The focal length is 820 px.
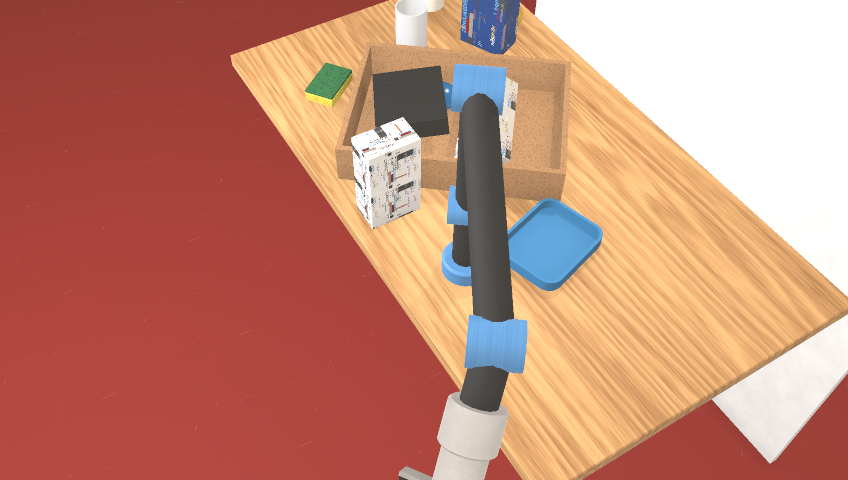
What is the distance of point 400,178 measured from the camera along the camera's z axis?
1356 mm

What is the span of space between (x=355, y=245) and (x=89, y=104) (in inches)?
44.13

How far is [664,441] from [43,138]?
2141mm

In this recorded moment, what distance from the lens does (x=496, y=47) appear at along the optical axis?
1693 mm

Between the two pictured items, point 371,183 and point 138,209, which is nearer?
point 371,183

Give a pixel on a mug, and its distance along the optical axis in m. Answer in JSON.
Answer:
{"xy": [411, 22], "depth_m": 1.643}

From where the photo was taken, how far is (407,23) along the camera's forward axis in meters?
1.65

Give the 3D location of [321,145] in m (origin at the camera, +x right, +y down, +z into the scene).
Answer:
(-0.192, -0.177, 1.541)

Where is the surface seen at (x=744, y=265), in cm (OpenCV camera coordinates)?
(53.5, 4.3, 137.5)

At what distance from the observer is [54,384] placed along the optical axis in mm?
2151

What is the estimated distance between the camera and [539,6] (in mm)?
2101

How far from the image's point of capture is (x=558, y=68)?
1588 millimetres

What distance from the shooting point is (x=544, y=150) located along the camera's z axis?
5.032 ft

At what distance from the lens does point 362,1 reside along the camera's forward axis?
125.99 inches

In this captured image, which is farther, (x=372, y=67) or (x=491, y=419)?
(x=372, y=67)

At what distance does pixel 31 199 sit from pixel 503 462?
1.65m

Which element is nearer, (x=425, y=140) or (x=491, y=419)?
(x=491, y=419)

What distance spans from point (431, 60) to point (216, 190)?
1187 millimetres
